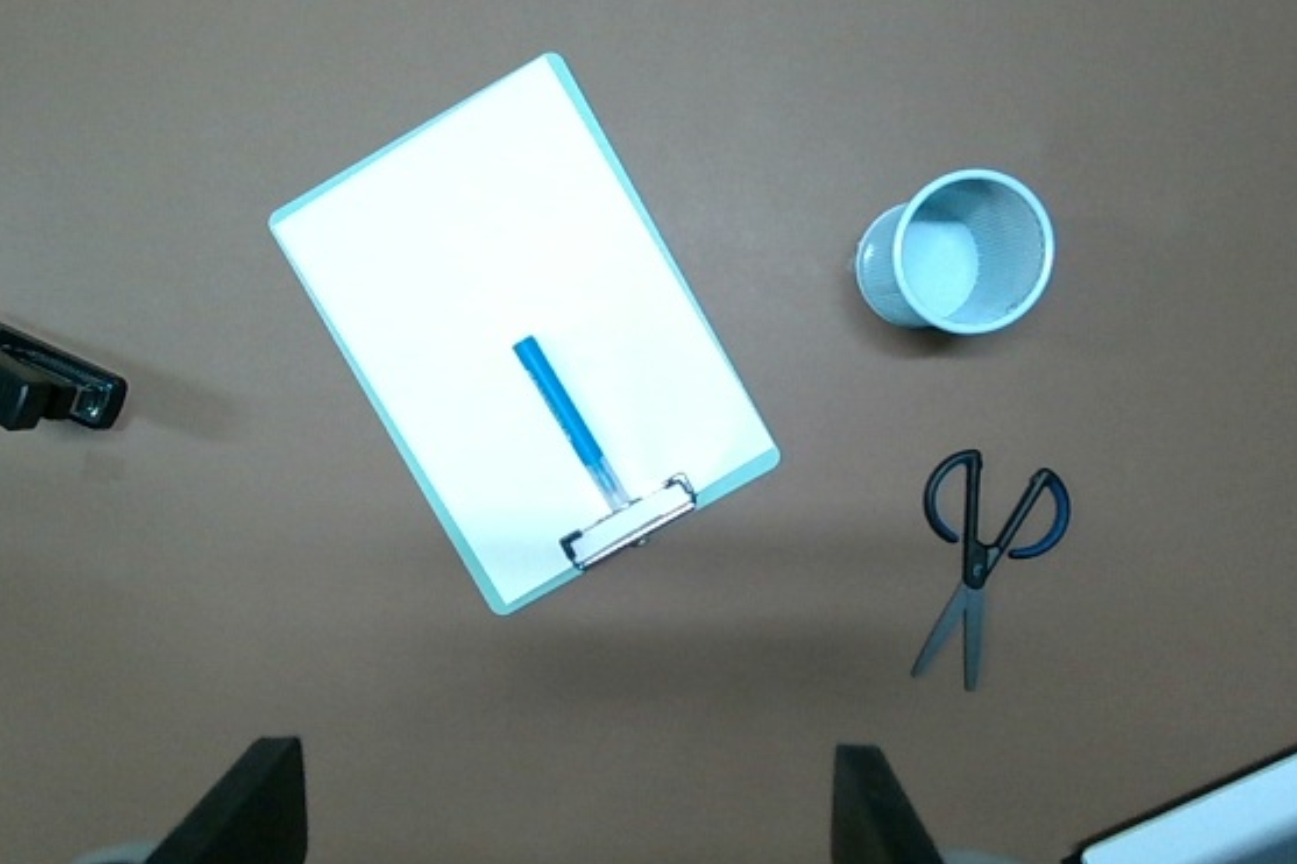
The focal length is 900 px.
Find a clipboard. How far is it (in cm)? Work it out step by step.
Position in the image: (494, 231)
Endpoints: (381, 419), (669, 255)
Apparent size = √((669 − 381)² + (419 − 255)²) = 331 px
True size ≈ 22.0 cm
Distance = focal length × true size ÷ apparent size = 900 × 22.0 ÷ 331 = 59.8 cm
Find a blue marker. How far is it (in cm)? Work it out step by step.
Position in the image: (529, 352)
Endpoints: (522, 341), (623, 509)
Apparent size = √((623 − 522)² + (509 − 341)²) = 196 px
True size ≈ 12.9 cm
Distance = focal length × true size ÷ apparent size = 900 × 12.9 ÷ 196 = 59.2 cm
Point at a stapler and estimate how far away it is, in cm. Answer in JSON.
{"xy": [3, 371], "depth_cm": 52.2}
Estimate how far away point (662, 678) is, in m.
0.618
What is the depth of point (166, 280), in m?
0.599
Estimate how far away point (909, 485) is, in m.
0.604
